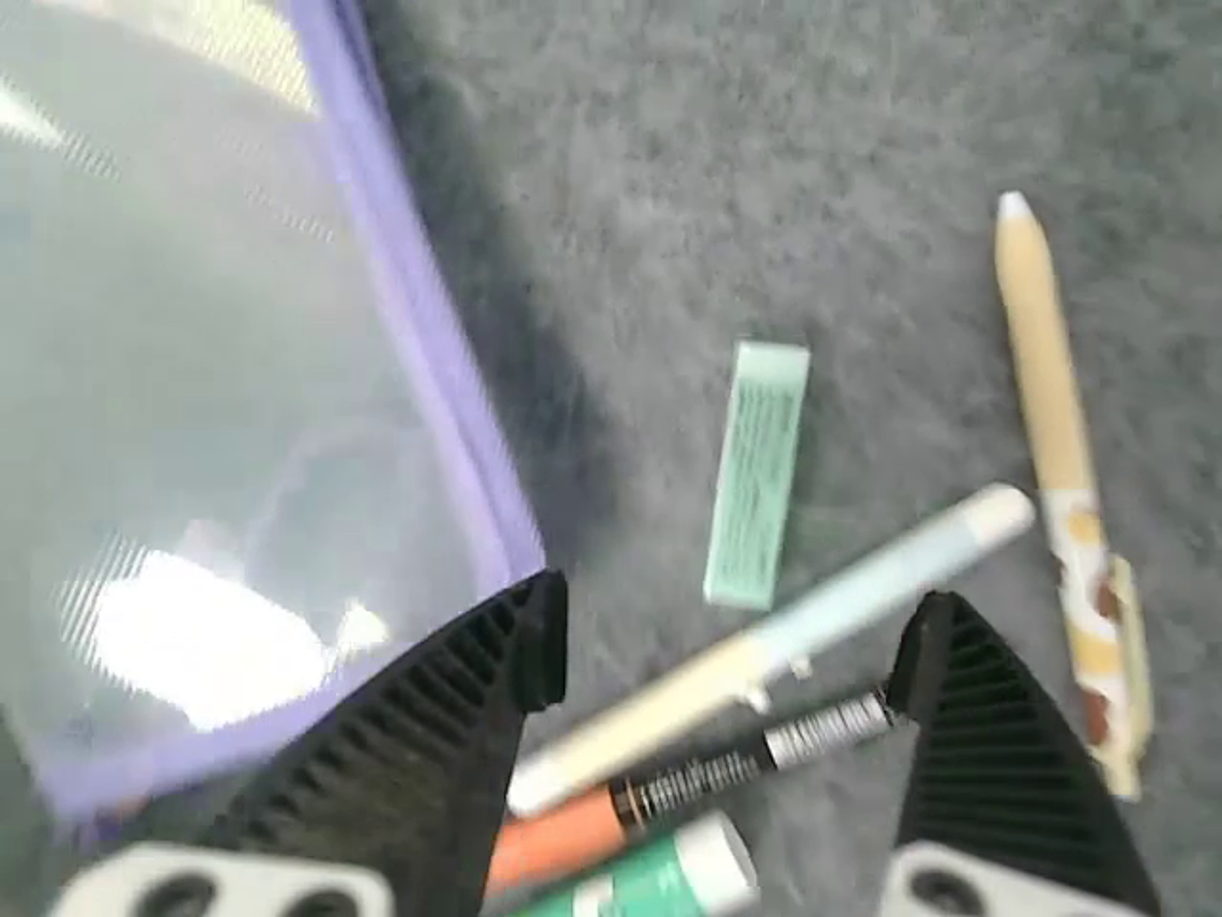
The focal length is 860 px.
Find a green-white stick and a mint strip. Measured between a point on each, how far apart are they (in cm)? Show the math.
Green-white stick: pixel (659, 870), depth ≈ 20.5 cm
Mint strip: pixel (758, 472), depth ≈ 19.1 cm
Offset across the image ≈ 9.7 cm
Depth offset = 20.5 − 19.1 = 1.4 cm
Straight-line distance = √(offset across the image² + depth offset²) = √(9.7² + 1.4²) = 9.8 cm
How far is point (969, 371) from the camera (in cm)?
20.3
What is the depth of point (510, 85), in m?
0.21
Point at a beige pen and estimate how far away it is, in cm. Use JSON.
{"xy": [1051, 402], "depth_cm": 19.7}
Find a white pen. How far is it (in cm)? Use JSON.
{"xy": [841, 602], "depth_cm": 19.9}
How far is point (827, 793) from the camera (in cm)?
21.2
